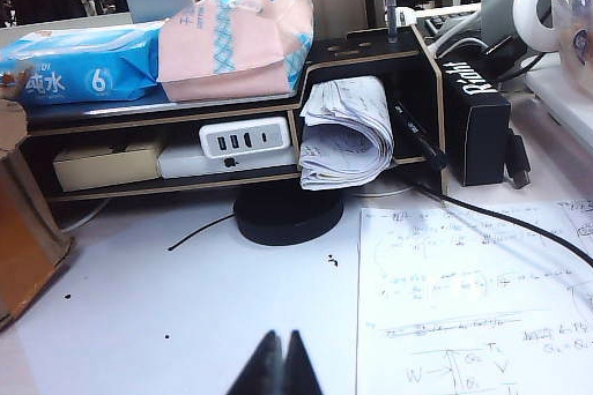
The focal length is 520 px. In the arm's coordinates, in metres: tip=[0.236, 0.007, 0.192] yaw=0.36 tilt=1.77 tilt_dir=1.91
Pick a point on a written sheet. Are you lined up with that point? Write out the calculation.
Written sheet: pixel (503, 320)
Where the gripper would land, going straight down: below the image
Error right in the image ~ 0.092 m
Error up in the image ~ 0.204 m
Image right, in the arm's axes = (cos(yaw), sin(yaw)) = (cos(0.36), sin(0.36)) = (0.936, 0.352)
Image up, in the arm's axes = (-sin(yaw), cos(yaw)) = (-0.352, 0.936)
Move = error right * image right + error up * image up = 0.092 * (0.936, 0.352) + 0.204 * (-0.352, 0.936) = (0.014, 0.223) m
Target = tip + move = (0.236, 0.007) + (0.014, 0.223) = (0.250, 0.230) m
Length of the move = sqrt(0.014**2 + 0.223**2) = 0.223 m
Lined up (within 0.02 m)? 0.223 >= 0.02, so no
